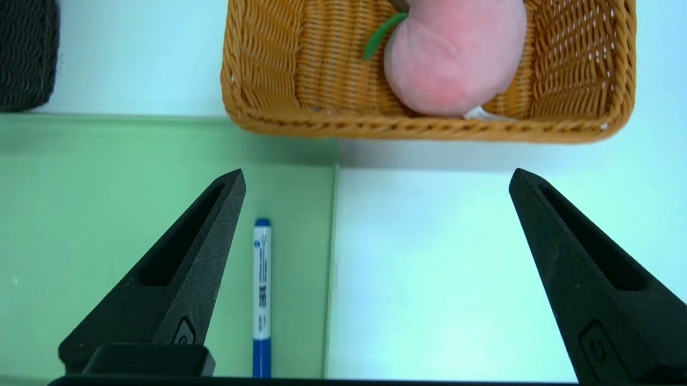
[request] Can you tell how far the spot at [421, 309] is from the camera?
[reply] 31.5 centimetres
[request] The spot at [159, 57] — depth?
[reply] 37.1 centimetres
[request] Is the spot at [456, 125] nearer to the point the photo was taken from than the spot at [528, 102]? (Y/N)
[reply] Y
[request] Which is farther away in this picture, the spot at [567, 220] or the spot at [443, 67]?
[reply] the spot at [443, 67]
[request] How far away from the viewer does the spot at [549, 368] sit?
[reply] 30.0 centimetres
